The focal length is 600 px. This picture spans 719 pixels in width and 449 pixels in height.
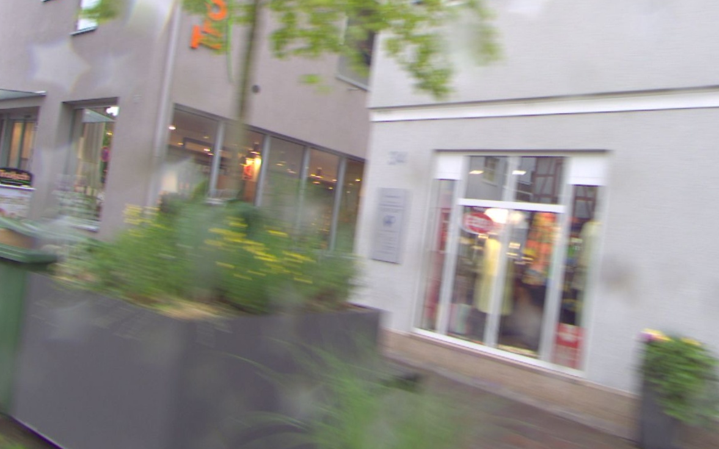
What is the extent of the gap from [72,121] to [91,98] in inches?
55.5

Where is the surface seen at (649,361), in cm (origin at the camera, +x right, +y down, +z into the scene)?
(223, 102, 435)

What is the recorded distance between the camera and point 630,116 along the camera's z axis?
17.8ft

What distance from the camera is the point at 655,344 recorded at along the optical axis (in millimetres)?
4442

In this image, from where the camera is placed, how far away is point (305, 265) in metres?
3.35

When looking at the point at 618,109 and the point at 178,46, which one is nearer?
the point at 618,109

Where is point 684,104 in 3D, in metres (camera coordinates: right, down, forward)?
(2.92, -1.04, 5.07)

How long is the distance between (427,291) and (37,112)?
12.2 metres

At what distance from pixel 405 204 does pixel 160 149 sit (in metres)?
5.68

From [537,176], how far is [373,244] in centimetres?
406

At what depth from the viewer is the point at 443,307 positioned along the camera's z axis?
6970 millimetres

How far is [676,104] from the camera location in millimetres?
5116

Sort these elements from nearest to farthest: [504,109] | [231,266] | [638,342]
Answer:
1. [231,266]
2. [638,342]
3. [504,109]

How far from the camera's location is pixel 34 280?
3.73m

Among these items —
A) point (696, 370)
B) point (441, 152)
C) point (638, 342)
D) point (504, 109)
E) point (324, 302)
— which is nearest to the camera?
point (324, 302)

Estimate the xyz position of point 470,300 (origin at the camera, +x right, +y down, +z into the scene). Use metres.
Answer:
(1.64, 1.08, 8.73)

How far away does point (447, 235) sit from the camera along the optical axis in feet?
26.3

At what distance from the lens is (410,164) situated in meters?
7.56

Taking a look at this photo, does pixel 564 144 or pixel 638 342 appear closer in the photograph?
pixel 638 342

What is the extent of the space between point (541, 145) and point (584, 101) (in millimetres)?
625

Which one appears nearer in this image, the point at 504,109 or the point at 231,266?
the point at 231,266

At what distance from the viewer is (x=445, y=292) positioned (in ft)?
22.8

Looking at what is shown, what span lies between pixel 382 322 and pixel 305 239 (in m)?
3.90
